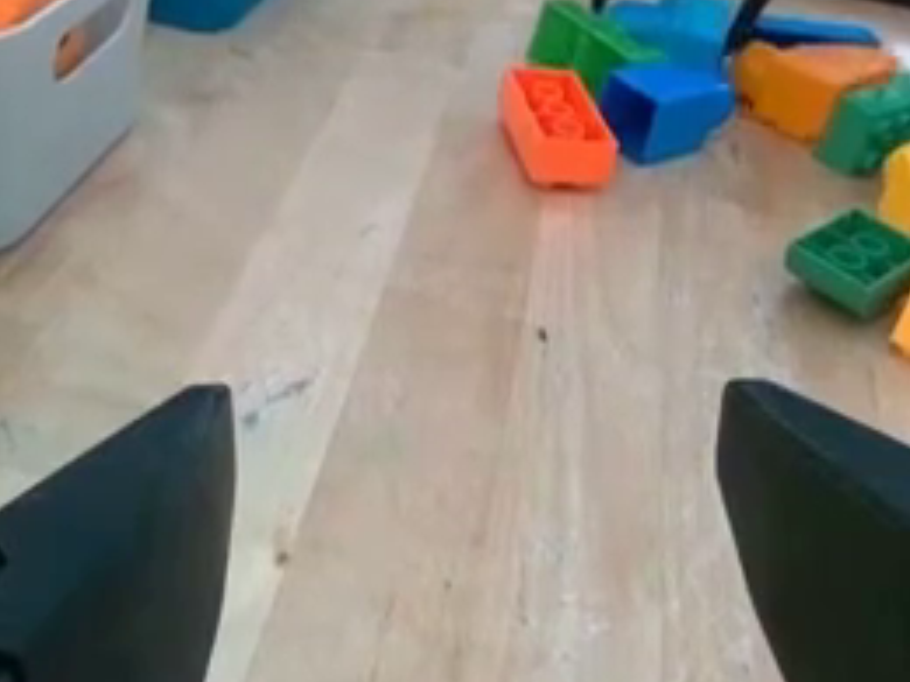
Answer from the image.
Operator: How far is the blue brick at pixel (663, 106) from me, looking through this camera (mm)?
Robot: approx. 472 millimeters
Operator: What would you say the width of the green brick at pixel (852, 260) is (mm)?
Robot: approx. 37 millimeters
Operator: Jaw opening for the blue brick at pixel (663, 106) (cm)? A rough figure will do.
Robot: approx. 6 centimeters
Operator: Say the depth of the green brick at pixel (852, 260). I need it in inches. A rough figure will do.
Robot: approx. 16 inches
